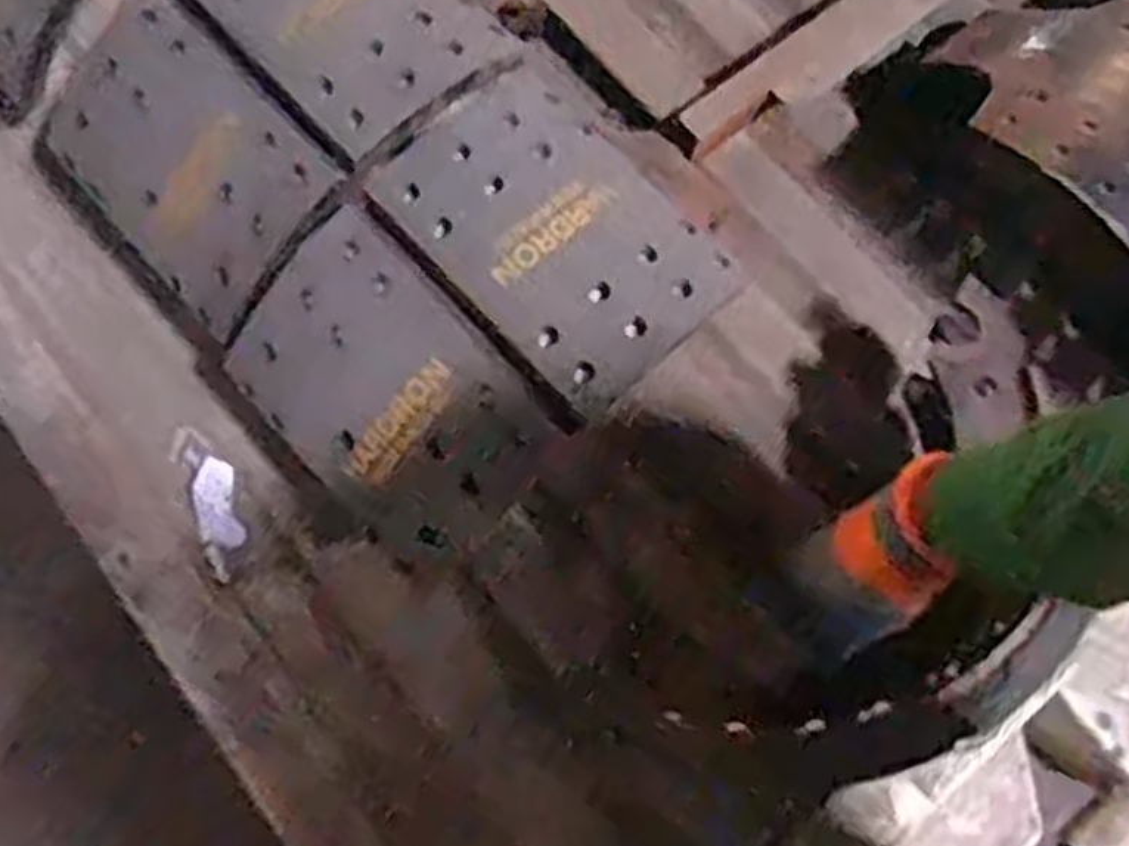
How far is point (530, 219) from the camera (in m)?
0.690
